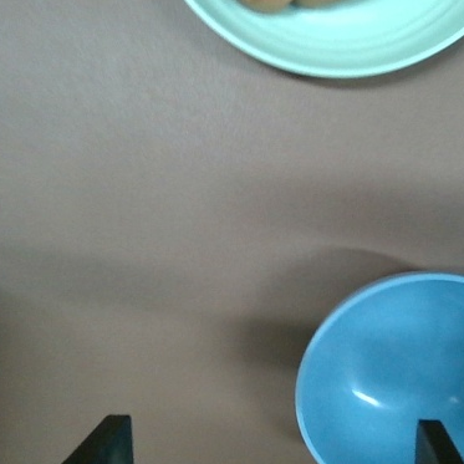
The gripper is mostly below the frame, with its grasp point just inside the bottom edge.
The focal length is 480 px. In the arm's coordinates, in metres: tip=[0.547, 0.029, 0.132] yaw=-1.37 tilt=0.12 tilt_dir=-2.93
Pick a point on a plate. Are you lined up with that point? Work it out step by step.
Plate: at (407, 18)
Spot straight below the gripper: (287, 319)
Error right in the image ≈ 0.067 m
Error up in the image ≈ 0.167 m
Image right, in the arm's axes = (cos(yaw), sin(yaw)) = (cos(-1.37), sin(-1.37)) = (0.199, -0.980)
Image up, in the arm's axes = (-sin(yaw), cos(yaw)) = (0.980, 0.199)
Move = error right × image right + error up × image up = 0.067 × (0.199, -0.980) + 0.167 × (0.980, 0.199) = (0.177, -0.032) m
Goal = tip + move = (0.547, 0.029) + (0.177, -0.032) = (0.724, -0.003) m
Length of the move = √(0.177² + (-0.032)²) = 0.180 m
Lined up (within 0.02 m)? 0.180 ≥ 0.02, so no
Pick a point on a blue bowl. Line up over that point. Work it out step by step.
Blue bowl: at (427, 345)
Spot straight below the gripper: (287, 319)
Error right in the image ≈ 0.084 m
Error up in the image ≈ -0.015 m
Image right, in the arm's axes = (cos(yaw), sin(yaw)) = (cos(-1.37), sin(-1.37)) = (0.199, -0.980)
Image up, in the arm's axes = (-sin(yaw), cos(yaw)) = (0.980, 0.199)
Move = error right × image right + error up × image up = 0.084 × (0.199, -0.980) + (-0.015) × (0.980, 0.199) = (0.002, -0.085) m
Goal = tip + move = (0.547, 0.029) + (0.002, -0.085) = (0.549, -0.056) m
Length of the move = √(0.002² + (-0.085)²) = 0.085 m
Lined up already (within 0.02 m)? 0.085 ≥ 0.02, so no
